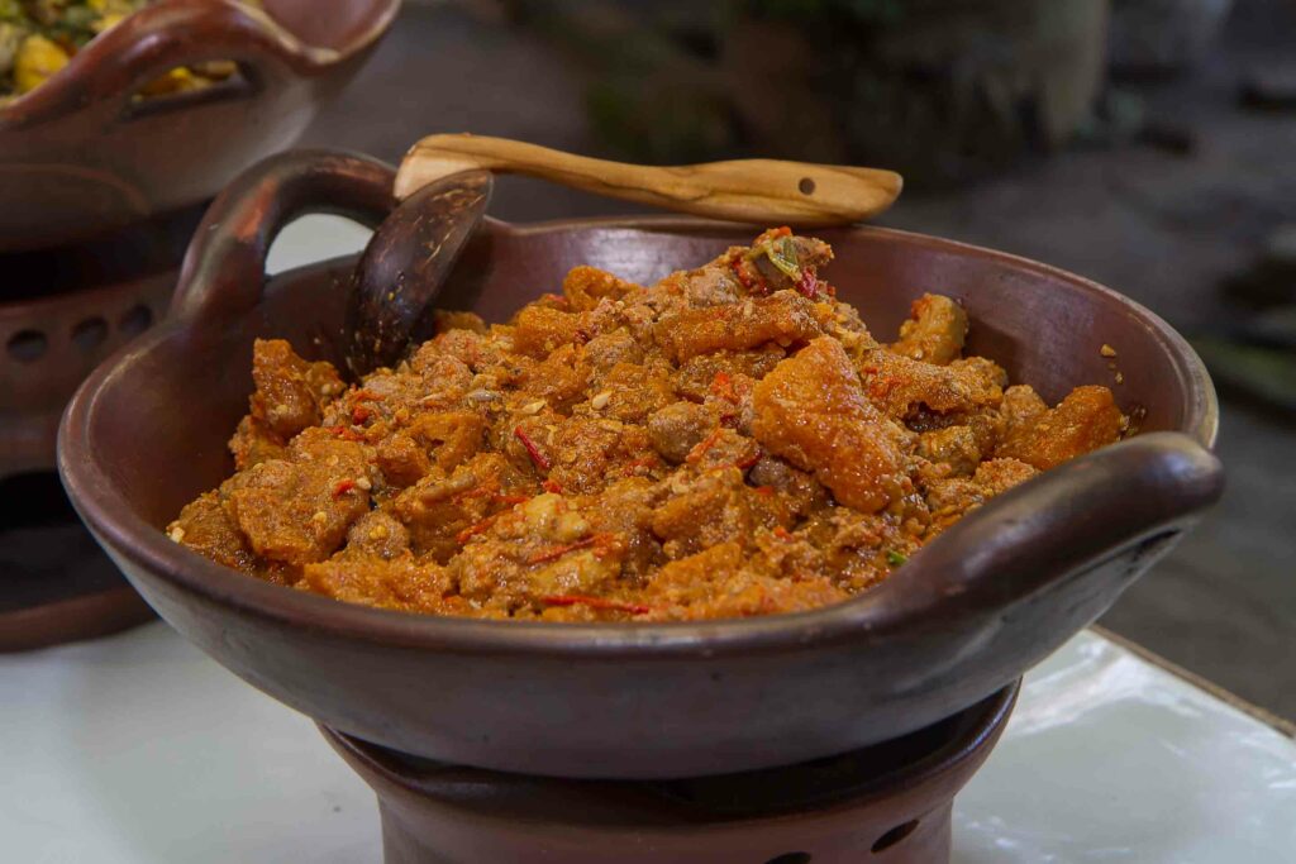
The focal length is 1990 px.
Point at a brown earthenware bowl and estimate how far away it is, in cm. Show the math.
Pixel: (635, 666)
Opposite edges: (67, 487), (1180, 534)
Span in pixels = √((1180 − 67)² + (534 − 487)²) = 1114 px
Real span ≈ 26.0 cm
Depth = focal length × real span / span in pixels = 1990 × 26.0 / 1114 = 46.4 cm
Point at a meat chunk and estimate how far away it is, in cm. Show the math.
Pixel: (829, 426)
Opposite edges: (778, 364), (891, 500)
Span in pixels = √((891 − 778)² + (500 − 364)²) = 177 px
Real span ≈ 4.7 cm
Depth = focal length × real span / span in pixels = 1990 × 4.7 / 177 = 52.8 cm
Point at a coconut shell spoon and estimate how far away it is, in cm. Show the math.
Pixel: (411, 267)
Opposite edges: (352, 371), (468, 171)
Span in pixels = √((468 − 352)² + (371 − 171)²) = 231 px
Real span ≈ 7.5 cm
Depth = focal length × real span / span in pixels = 1990 × 7.5 / 231 = 64.6 cm
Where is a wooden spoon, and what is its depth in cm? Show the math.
Pixel: (671, 184)
Opposite edges: (403, 161), (894, 200)
Span in pixels = √((894 − 403)² + (200 − 161)²) = 493 px
Real span ≈ 16.7 cm
Depth = focal length × real span / span in pixels = 1990 × 16.7 / 493 = 67.4 cm
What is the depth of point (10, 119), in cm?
66.2
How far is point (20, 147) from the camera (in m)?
0.68
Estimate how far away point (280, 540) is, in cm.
55.0
